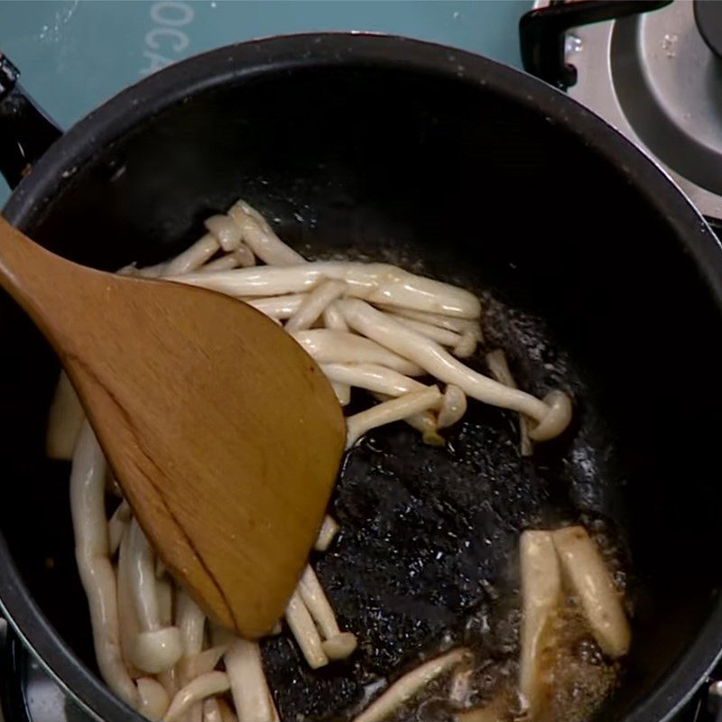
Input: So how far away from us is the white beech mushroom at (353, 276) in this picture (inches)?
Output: 17.0 inches
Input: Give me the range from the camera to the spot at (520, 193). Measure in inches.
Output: 16.5 inches
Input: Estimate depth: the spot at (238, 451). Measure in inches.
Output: 15.0 inches
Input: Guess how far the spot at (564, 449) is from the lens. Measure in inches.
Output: 17.1 inches
